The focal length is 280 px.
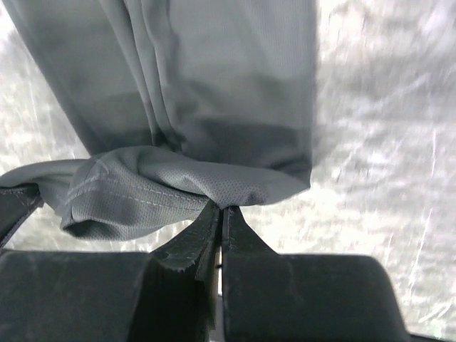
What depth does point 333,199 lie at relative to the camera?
0.223 metres

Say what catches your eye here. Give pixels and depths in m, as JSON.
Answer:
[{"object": "shirt", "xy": [214, 78], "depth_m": 0.193}]

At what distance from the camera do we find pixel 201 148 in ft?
0.717

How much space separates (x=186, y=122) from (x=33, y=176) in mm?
112

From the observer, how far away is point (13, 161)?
0.308 metres

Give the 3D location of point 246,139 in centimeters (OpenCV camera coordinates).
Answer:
(1.0, -2.3, 21.1)

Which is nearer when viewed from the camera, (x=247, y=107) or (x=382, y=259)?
(x=247, y=107)

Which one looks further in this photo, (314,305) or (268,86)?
(268,86)

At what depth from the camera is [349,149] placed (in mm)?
195

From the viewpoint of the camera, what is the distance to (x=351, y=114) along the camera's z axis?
18.2cm

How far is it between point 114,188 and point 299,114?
0.126 m

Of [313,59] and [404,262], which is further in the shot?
[404,262]

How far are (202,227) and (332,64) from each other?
0.425 feet

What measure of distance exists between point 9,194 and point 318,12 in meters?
0.234

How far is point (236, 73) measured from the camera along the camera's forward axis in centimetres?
18.7

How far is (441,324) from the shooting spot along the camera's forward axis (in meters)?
0.270

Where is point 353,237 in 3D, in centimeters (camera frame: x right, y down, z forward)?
(10.3, 5.8, 23.8)

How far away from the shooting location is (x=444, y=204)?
7.85 inches
